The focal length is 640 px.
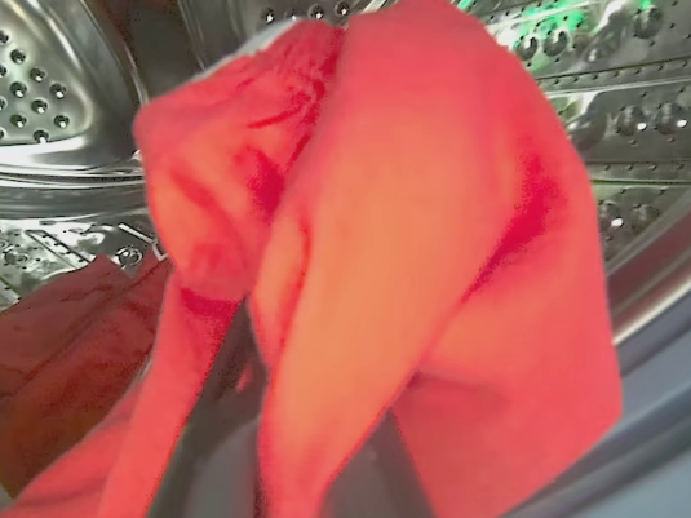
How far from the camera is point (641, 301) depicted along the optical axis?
182 mm

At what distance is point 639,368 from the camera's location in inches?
7.12

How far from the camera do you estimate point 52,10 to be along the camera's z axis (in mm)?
359

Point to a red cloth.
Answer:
(386,211)

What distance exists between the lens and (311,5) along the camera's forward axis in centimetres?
40.8
